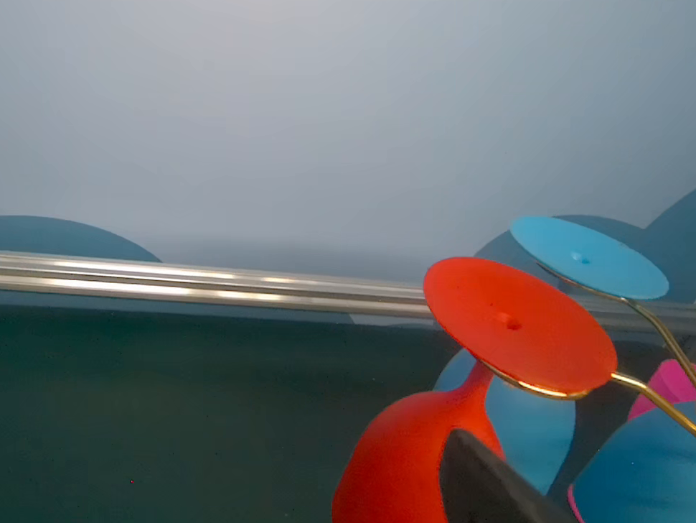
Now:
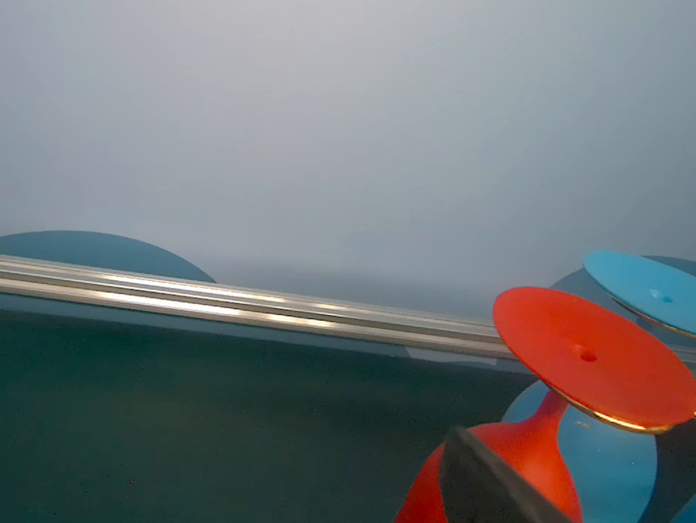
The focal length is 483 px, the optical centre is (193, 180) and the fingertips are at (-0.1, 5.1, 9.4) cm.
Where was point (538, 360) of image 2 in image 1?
[466, 333]
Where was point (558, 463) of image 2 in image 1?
[486, 429]
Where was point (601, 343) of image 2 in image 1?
[525, 310]
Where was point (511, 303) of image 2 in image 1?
[441, 275]
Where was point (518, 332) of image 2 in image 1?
[447, 305]
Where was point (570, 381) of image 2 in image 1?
[496, 352]
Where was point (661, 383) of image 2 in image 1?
[580, 348]
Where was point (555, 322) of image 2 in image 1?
[482, 292]
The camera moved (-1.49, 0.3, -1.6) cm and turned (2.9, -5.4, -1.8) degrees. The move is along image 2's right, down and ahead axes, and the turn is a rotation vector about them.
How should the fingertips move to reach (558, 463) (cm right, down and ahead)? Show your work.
Same point in image 1: (486, 429)
Lens distortion: small, but non-square pixels can throw off triangulation
Depth by eye ≈ 23.4 cm
Right of the camera ≈ 17.7 cm
Down from the camera ≈ 12.7 cm
Offset = (right, down, depth) - fingertips = (17.7, 12.7, 23.4) - (-0.1, 5.1, 9.4) = (17.8, 7.6, 14.0) cm
If I closed now, would that point be between the fingertips? no
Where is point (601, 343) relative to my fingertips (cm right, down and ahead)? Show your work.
Same point in image 1: (525, 310)
Lens distortion: small, but non-square pixels can throw off triangulation
Depth by eye ≈ 21.8 cm
Right of the camera ≈ 18.4 cm
Down from the camera ≈ 6.7 cm
Offset = (right, down, depth) - fingertips = (18.4, 6.7, 21.8) - (-0.1, 5.1, 9.4) = (18.5, 1.6, 12.4) cm
If I closed now, would that point be between the fingertips? no
